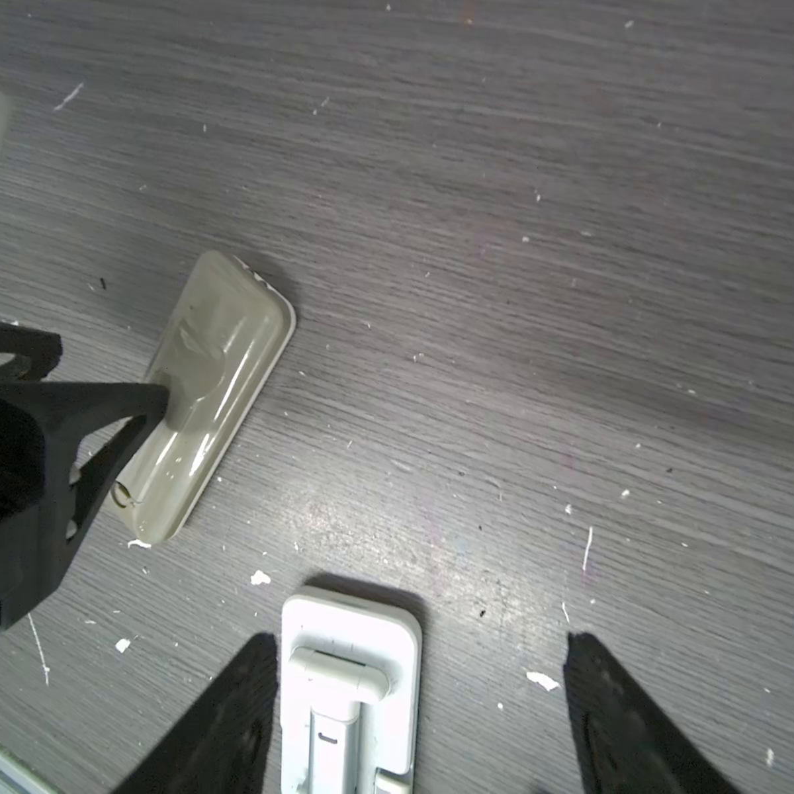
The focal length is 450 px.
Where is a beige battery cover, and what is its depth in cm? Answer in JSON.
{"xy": [230, 326], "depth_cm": 18.9}
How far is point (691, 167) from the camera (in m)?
0.150
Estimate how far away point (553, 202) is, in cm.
16.4
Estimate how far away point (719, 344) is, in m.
0.154
